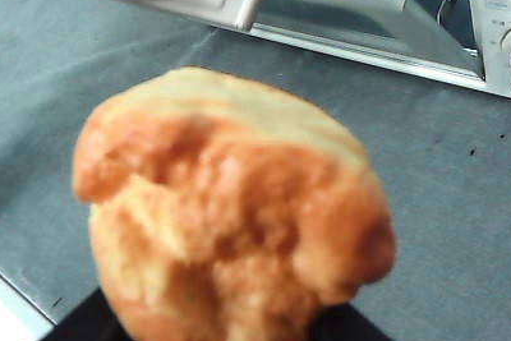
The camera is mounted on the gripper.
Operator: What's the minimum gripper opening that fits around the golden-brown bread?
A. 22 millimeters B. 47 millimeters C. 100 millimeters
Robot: B
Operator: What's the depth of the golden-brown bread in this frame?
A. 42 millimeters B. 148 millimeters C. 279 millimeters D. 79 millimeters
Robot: D
